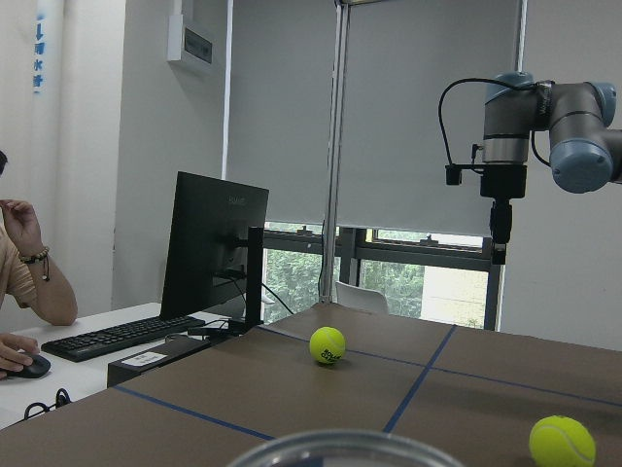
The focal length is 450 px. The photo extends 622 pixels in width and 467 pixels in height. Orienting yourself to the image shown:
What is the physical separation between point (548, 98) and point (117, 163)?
188.0 cm

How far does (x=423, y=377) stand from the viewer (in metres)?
0.808

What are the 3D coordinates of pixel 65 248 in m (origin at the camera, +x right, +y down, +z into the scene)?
(-1.213, 0.065, 2.229)

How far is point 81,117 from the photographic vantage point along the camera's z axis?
2.162 m

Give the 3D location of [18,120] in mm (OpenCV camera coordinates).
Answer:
(-1377, -543, 2119)

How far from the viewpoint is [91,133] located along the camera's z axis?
2.145 m

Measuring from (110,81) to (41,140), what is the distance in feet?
1.422

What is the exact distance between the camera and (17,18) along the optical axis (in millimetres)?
2074

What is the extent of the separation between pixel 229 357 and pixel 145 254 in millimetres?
1637

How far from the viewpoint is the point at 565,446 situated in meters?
0.495

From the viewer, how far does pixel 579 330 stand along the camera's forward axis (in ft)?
6.799

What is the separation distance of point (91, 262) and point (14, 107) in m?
0.811

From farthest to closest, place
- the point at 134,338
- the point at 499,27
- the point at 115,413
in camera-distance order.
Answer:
the point at 499,27
the point at 134,338
the point at 115,413

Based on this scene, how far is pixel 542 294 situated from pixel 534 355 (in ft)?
4.269

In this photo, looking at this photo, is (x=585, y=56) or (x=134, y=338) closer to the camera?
(x=134, y=338)

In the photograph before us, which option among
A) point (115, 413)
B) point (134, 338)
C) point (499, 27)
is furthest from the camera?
point (499, 27)

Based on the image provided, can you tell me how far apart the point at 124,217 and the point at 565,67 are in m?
2.196

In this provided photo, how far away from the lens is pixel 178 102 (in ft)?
7.986

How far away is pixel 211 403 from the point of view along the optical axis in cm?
64.4

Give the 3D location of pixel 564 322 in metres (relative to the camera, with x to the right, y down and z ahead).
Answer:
(1.178, 0.405, 2.097)

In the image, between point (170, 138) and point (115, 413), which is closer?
point (115, 413)

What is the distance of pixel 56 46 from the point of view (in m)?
2.114

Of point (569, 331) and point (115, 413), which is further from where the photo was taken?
point (569, 331)
